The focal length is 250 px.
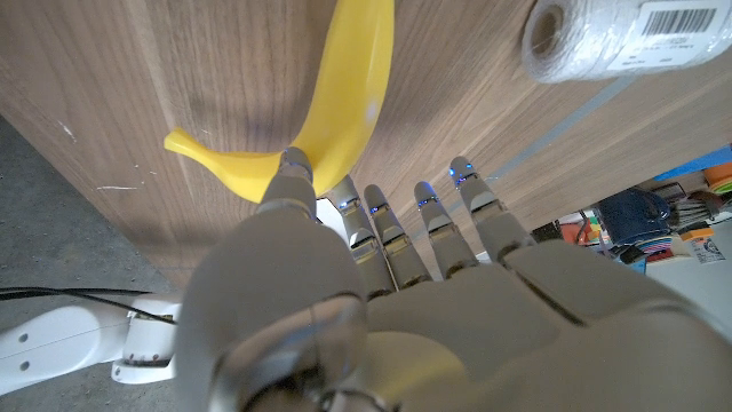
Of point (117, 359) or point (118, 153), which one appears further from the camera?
point (117, 359)

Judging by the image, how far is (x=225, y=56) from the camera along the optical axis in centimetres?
16.8

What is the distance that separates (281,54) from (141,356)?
0.324m

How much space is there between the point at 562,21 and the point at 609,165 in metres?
0.299

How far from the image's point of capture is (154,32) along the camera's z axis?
0.152 m

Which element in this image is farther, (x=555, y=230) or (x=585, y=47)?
(x=555, y=230)

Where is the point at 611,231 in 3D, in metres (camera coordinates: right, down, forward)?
(0.508, 0.025, 0.528)

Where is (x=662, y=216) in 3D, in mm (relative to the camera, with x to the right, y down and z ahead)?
(542, -3, 465)

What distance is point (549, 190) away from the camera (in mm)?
389

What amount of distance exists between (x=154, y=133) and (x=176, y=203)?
0.121m

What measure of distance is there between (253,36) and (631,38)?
21.2 centimetres

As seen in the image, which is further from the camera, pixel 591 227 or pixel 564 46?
pixel 591 227

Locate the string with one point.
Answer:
[606, 38]

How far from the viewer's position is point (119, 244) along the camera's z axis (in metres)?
0.681

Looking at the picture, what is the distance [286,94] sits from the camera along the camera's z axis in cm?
19.7

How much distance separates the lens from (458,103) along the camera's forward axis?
8.73 inches

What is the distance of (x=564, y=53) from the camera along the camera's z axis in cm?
14.1

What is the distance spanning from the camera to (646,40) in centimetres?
13.4
